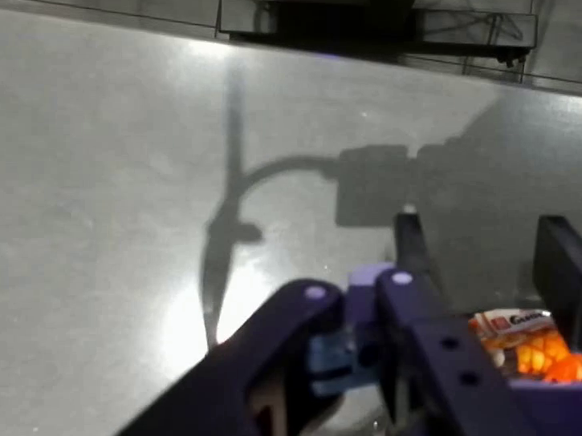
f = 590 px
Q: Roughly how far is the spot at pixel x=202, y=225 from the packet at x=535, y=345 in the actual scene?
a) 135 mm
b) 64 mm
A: a
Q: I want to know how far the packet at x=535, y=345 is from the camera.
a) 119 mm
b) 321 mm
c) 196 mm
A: c
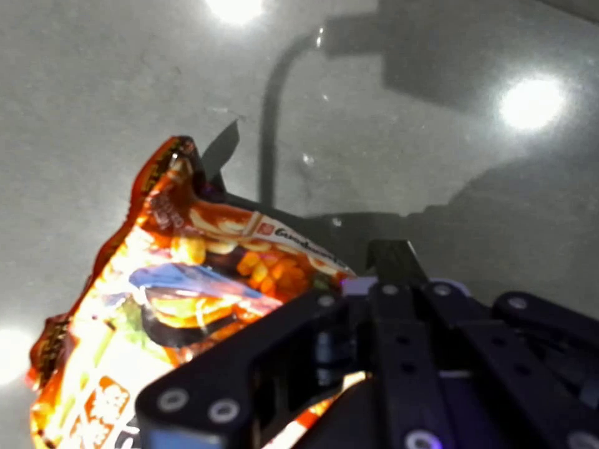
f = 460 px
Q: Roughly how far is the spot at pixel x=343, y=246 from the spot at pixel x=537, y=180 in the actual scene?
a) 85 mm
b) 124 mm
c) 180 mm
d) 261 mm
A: a
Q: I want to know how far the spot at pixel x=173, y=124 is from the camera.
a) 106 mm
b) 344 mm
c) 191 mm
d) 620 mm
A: c
